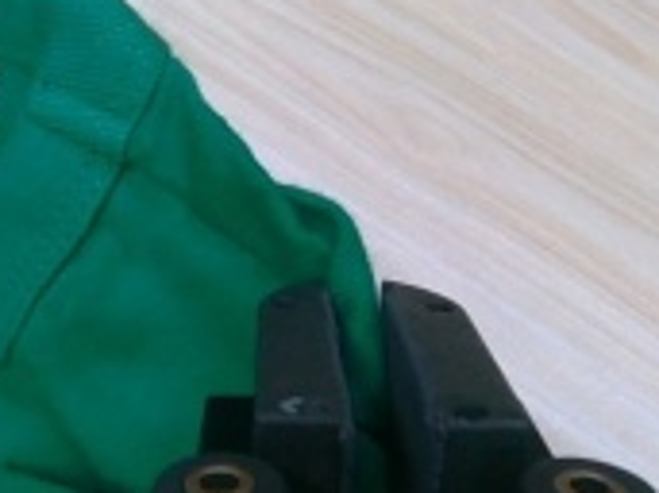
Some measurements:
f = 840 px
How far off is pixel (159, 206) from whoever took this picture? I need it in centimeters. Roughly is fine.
Pixel (159, 206) sits about 20 cm away.
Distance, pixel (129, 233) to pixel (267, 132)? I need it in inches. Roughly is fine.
Around 2 in.
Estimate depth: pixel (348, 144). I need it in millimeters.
220 mm or so.
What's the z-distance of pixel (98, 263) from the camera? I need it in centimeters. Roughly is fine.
That's 19 cm.
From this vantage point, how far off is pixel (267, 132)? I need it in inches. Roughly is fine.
Maybe 9 in.
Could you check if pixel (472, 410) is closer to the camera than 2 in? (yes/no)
no
